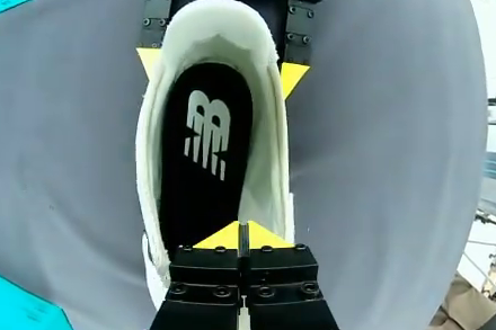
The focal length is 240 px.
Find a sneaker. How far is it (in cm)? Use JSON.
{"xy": [213, 166], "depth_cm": 15.6}
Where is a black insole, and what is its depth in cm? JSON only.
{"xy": [207, 109], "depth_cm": 15.3}
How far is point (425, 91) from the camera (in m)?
0.218
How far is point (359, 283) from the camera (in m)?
0.220
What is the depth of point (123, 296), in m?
0.191
